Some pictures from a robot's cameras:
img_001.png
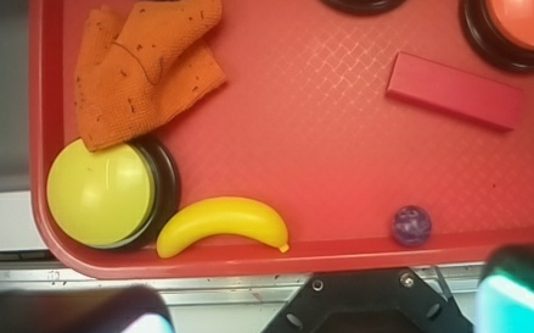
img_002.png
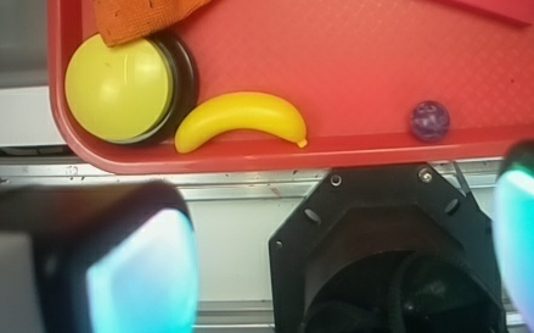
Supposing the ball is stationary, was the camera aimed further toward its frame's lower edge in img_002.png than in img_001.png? yes
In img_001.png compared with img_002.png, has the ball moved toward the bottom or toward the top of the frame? toward the bottom
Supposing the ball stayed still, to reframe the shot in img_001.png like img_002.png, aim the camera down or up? down
